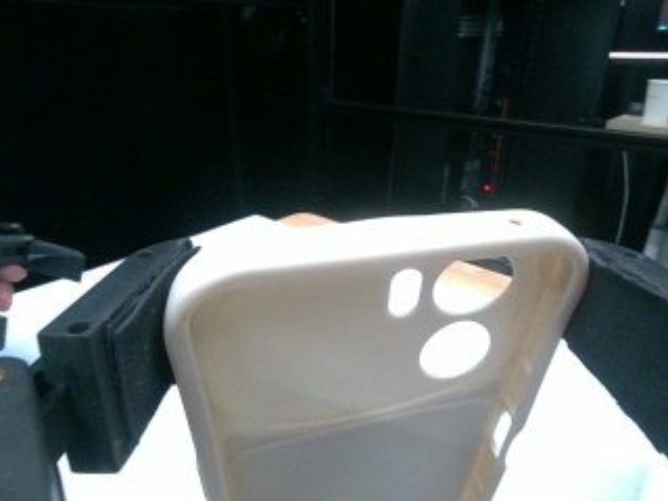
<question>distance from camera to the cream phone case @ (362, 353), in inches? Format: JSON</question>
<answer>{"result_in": 3.5}</answer>
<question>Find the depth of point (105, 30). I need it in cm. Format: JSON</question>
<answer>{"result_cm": 109.0}</answer>
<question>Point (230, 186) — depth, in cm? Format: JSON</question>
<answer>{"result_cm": 152.1}</answer>
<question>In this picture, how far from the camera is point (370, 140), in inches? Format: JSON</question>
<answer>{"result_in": 61.0}</answer>
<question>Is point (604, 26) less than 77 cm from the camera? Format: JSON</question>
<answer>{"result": false}</answer>
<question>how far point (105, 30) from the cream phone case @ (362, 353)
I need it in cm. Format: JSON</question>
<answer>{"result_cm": 126.8}</answer>
